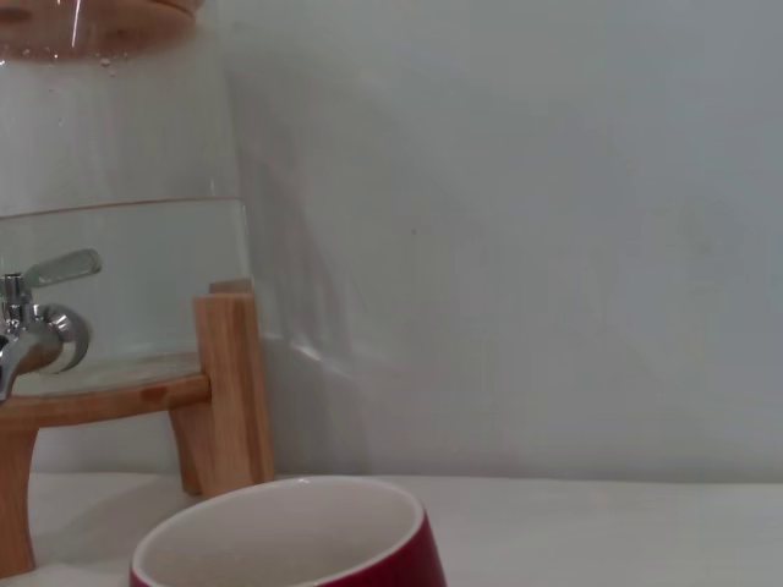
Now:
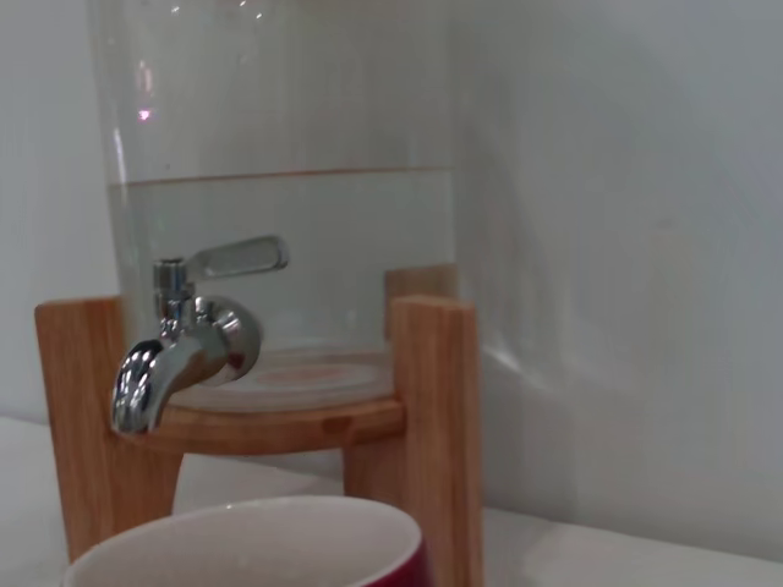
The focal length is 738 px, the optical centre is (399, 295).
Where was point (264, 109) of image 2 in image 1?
[81, 160]
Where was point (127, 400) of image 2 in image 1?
out of view
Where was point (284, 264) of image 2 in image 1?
[98, 269]
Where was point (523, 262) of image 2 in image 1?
[314, 272]
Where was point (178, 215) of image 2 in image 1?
[15, 244]
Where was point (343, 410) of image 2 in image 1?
[159, 383]
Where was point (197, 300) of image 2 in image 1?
[35, 306]
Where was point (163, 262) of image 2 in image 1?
[6, 276]
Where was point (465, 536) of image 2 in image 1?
[260, 468]
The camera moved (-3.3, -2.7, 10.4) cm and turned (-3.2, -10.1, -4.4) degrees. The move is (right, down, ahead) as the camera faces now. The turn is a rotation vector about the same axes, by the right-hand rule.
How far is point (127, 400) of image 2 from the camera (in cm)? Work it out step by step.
Match in image 1: out of view, so can't triangulate
Estimated depth ≈ 23.0 cm
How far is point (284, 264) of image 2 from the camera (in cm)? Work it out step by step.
Match in image 1: (98, 269)
Lens distortion: small
With the camera's turn undone = (98, 269) rotated by (3.2, 10.1, 4.4) degrees = (244, 213)
Shift in y = 213 - 264 = -51 px
Pixels from centre = 213 - 295 = -82 px
Depth = (focal length · move down - pixels from centre · move ahead) / shift = (738 · (-2.7) - (-82) · 10.4) / (-51) = (-1992.6 - (-852.8)) / (-51) = -1139.8 / (-51) = 22.3 cm
